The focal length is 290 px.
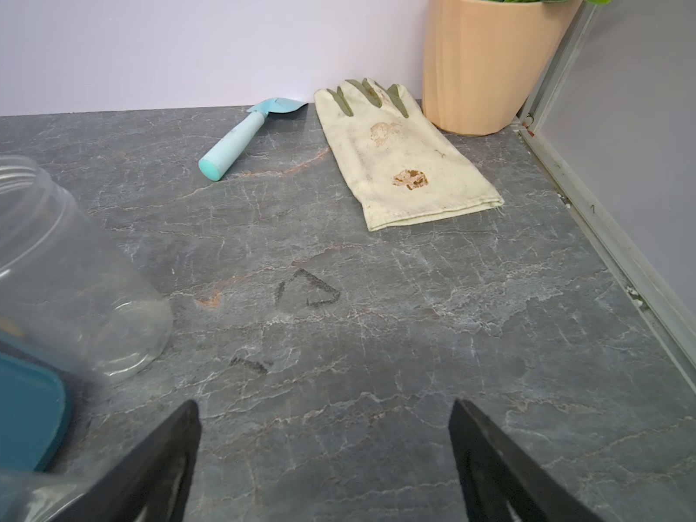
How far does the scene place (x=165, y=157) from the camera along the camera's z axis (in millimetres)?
340

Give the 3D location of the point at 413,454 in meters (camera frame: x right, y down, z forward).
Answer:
(0.036, 0.100, 0.170)

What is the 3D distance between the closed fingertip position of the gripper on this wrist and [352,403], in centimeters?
9.5

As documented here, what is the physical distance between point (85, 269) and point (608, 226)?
40.2cm

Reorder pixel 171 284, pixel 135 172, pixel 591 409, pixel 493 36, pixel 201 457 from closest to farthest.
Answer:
pixel 201 457, pixel 591 409, pixel 171 284, pixel 493 36, pixel 135 172

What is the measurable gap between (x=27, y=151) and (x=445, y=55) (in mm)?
533

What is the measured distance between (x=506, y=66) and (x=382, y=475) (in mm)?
338

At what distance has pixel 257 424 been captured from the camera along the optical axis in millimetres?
175

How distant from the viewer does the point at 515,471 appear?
0.221 feet

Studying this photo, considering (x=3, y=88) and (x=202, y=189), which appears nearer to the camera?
(x=202, y=189)

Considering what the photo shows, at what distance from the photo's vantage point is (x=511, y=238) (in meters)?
0.266

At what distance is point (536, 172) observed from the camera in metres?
0.320

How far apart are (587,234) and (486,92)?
6.33 inches

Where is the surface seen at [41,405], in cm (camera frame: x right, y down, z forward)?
(-19.3, 8.5, 17.0)

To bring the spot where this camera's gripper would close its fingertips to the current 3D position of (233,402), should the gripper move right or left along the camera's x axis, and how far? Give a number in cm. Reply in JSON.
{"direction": "left", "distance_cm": 6.5}

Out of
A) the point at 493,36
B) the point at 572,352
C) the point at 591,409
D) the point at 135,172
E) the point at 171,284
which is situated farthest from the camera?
the point at 135,172

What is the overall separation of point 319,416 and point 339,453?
22 millimetres

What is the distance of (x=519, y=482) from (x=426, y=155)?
0.966 ft

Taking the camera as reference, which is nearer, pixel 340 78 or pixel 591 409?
pixel 591 409

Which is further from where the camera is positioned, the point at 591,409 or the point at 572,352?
the point at 572,352

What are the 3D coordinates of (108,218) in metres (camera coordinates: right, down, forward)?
(-0.243, -0.040, 0.276)

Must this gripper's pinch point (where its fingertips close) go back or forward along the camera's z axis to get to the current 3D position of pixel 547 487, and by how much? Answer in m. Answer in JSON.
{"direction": "back", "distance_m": 0.032}

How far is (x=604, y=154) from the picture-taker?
32.0 centimetres

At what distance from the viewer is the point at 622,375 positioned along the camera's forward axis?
7.90 inches

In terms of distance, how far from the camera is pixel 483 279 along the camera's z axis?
0.240 m

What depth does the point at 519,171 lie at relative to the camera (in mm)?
321

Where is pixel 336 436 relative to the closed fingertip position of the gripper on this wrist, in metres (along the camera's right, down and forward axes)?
(0.000, 0.047, 0.077)
